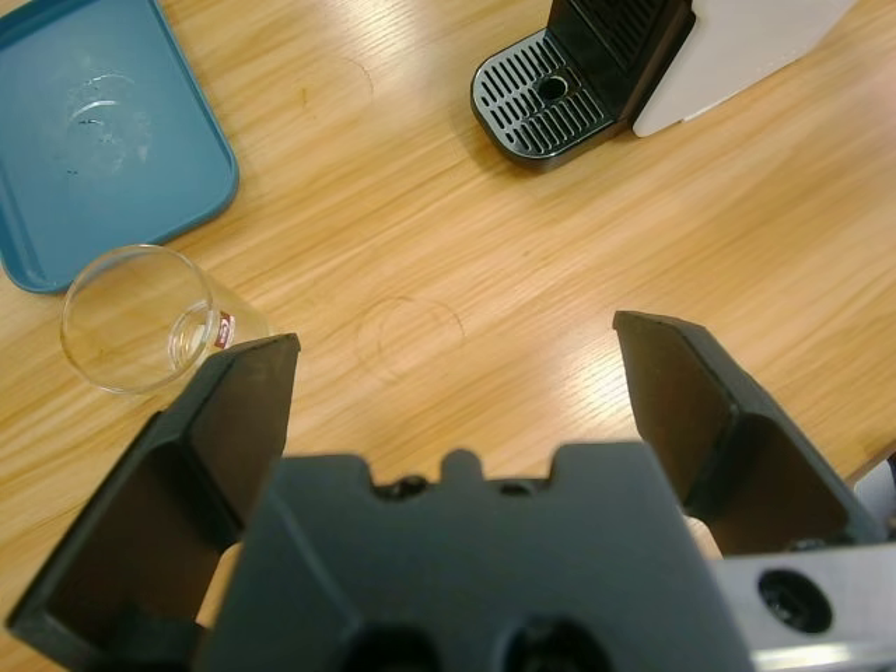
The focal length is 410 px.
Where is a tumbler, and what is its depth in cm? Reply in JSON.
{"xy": [133, 319], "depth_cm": 28.0}
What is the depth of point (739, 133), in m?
0.308
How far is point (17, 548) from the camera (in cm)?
25.8
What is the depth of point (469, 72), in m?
0.311
